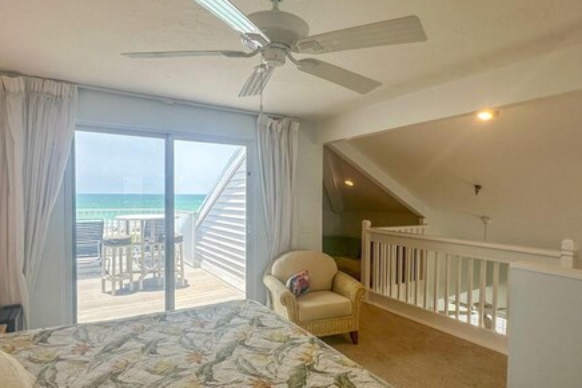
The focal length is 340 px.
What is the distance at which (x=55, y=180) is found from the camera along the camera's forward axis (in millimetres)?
2896

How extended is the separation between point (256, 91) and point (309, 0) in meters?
0.57

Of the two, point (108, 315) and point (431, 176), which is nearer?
point (108, 315)

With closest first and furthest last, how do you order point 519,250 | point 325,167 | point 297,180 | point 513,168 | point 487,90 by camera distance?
point 487,90
point 519,250
point 513,168
point 297,180
point 325,167

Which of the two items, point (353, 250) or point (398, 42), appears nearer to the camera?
point (398, 42)

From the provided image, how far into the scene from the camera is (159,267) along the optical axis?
3505 mm

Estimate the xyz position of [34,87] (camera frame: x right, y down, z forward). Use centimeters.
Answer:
(-207, -86, 283)

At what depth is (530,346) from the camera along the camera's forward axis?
6.88ft

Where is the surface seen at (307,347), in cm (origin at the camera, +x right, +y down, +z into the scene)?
(9, 79, 171)

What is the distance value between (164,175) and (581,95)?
356cm

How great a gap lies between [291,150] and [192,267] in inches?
68.5

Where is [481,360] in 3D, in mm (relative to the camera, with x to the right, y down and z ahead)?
(1633, 1431, 2789)

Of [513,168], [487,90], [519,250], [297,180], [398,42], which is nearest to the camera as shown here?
[398,42]

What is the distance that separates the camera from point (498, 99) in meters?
2.35

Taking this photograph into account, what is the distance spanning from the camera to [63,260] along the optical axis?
3.02 m

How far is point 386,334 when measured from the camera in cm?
339

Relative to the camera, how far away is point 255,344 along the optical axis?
69.6 inches

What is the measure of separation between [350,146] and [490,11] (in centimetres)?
276

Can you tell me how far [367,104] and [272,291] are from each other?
211 centimetres

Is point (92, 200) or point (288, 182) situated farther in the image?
point (288, 182)

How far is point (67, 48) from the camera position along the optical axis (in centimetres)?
228

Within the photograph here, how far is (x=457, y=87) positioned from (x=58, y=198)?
3453 mm

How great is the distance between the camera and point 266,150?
3.81 meters
